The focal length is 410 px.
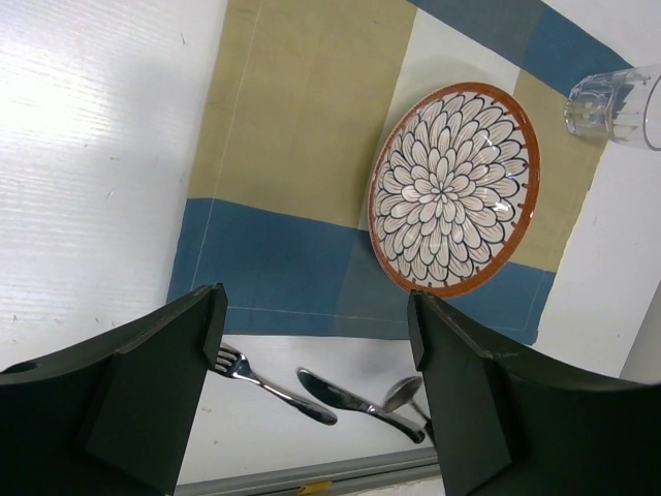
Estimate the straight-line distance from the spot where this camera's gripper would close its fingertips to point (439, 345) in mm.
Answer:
51

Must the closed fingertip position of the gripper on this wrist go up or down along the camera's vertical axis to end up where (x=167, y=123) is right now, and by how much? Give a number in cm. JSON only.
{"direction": "up", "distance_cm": 10.8}

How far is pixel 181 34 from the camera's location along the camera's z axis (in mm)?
275

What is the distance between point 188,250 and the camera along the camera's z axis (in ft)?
1.052

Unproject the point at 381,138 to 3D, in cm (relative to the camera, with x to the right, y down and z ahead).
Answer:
(4.6, -10.1, 36.5)

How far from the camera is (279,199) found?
0.341 metres

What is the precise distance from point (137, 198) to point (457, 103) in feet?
0.934

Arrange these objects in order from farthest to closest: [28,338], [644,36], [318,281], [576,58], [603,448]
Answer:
[644,36] → [576,58] → [318,281] → [28,338] → [603,448]

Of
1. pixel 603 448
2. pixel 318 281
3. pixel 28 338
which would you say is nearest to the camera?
pixel 603 448

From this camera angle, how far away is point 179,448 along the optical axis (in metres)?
0.115

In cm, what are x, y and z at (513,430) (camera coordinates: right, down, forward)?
(3.2, 3.1, 6.9)

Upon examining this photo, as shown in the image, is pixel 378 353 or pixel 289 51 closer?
pixel 289 51

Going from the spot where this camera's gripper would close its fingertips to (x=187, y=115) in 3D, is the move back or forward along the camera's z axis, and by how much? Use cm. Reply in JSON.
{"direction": "forward", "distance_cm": 14.3}

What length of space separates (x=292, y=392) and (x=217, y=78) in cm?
29.7

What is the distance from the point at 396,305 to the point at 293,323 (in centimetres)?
11.5

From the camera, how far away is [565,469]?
59mm

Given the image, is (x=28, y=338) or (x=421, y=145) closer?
(x=28, y=338)

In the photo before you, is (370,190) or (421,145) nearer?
(370,190)

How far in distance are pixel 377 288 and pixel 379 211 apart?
0.086m

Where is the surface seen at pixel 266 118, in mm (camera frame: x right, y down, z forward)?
(-50, -104, 316)

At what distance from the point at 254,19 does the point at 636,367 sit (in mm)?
841

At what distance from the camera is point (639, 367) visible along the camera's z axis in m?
0.726

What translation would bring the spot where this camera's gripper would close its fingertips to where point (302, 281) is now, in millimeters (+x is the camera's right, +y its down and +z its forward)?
(-20, 11, 226)

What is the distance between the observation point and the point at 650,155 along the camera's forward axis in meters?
0.550

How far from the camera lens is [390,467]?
516 mm

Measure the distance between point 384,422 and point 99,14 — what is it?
47.2 centimetres

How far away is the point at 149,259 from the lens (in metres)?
0.312
